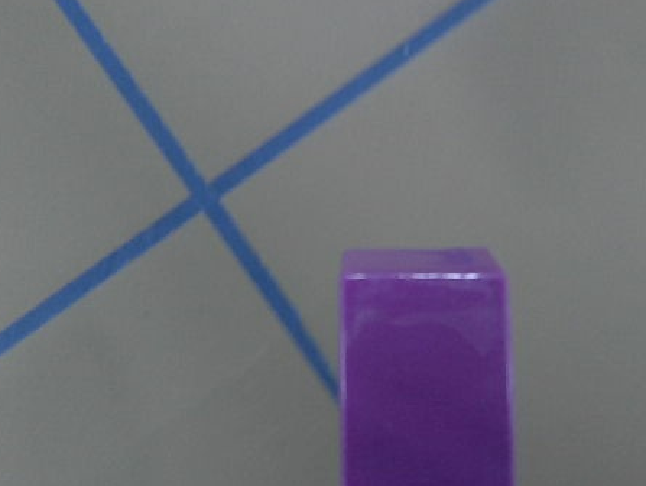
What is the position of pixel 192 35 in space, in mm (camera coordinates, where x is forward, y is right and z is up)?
(369, -69, 111)

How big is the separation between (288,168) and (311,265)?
0.05 metres

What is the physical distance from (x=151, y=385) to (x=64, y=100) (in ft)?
0.52

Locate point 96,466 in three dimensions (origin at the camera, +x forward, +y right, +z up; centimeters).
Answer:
(36.8, -12.2, -12.0)

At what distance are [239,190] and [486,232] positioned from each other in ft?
0.44

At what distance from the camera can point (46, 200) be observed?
0.37 m

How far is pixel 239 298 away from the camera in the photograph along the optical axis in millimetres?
366

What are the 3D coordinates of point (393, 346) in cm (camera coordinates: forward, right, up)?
(11.8, 1.3, -1.8)

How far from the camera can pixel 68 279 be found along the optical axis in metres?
0.37

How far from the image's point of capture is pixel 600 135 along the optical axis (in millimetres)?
356

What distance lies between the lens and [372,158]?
1.184 ft

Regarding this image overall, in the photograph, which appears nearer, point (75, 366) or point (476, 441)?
point (476, 441)

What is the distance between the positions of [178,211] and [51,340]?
0.10m

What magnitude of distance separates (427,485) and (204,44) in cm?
30.5

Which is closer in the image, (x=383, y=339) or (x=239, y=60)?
(x=383, y=339)

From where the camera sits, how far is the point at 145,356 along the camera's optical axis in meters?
0.37

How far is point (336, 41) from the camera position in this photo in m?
0.37

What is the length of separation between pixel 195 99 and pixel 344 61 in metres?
0.08

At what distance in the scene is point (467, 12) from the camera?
365mm

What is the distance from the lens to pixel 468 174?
35.8 cm
